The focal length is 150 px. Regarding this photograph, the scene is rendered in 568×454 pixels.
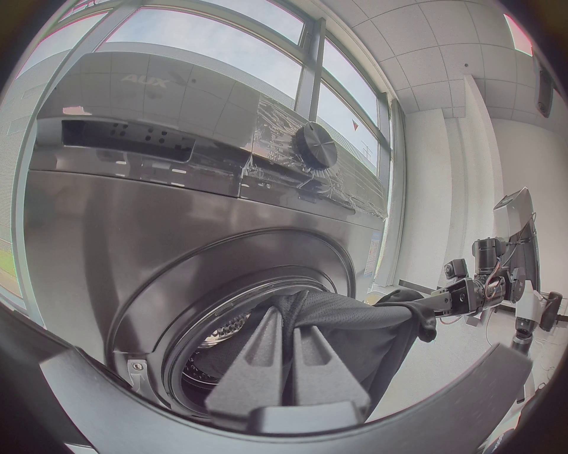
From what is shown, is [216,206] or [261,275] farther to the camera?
[261,275]

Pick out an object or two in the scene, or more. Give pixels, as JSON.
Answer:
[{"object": "black garment", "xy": [349, 318]}]

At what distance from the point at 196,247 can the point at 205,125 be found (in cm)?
10.7

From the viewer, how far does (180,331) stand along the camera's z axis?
0.124 metres

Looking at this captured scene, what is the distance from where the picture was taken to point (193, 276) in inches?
5.06

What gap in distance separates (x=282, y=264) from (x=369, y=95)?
2.256 metres

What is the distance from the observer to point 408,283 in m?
1.663

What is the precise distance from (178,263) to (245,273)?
70 millimetres

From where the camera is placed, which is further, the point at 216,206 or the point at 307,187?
the point at 307,187

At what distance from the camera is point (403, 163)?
1.650 m

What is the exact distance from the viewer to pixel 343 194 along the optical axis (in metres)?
0.211

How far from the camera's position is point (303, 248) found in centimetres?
20.7

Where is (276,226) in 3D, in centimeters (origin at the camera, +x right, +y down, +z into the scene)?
(-0.9, 0.1, 17.3)

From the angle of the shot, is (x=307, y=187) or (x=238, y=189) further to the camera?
(x=307, y=187)

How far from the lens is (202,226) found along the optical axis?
126mm

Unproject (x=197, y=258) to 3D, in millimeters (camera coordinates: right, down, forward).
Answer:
(-80, 30, 128)

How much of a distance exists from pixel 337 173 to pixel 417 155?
2.374m

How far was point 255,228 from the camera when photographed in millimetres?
157
